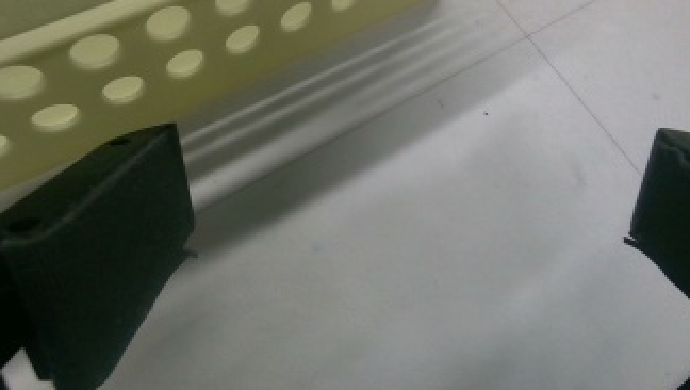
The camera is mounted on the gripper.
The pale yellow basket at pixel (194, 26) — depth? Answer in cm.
Looks like 10.7 centimetres.
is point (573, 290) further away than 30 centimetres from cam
no
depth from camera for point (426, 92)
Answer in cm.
14.3 centimetres from the camera.
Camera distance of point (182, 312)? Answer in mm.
Approximately 119 millimetres.
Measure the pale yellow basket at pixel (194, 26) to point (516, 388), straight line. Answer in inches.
Around 4.7 inches, point to point.
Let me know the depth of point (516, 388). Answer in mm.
Maybe 117 millimetres.
